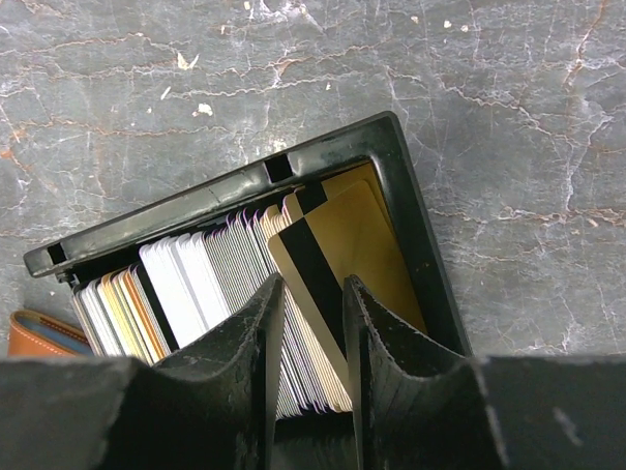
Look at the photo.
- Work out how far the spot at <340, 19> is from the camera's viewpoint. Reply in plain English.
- The depth is 6.9 in.
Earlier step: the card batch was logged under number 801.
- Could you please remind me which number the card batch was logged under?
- The card batch was logged under number 801.
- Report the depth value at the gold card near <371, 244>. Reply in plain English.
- Roughly 6.0 in.
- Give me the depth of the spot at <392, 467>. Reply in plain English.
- 2.6 in.
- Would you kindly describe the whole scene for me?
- A black gripper reaches over a black tray filled with a row of thin cards, including white, grey and gold ones. The tray rests on a grey, marble-like surface with pale and rusty veins. Part of a brown leather item is visible at the left edge.
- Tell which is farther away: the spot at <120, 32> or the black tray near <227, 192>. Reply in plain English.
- The spot at <120, 32> is the more distant one.
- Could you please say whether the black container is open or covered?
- The black container is open at the top.
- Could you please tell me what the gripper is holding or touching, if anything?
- Apparently a gold card with a black stripe
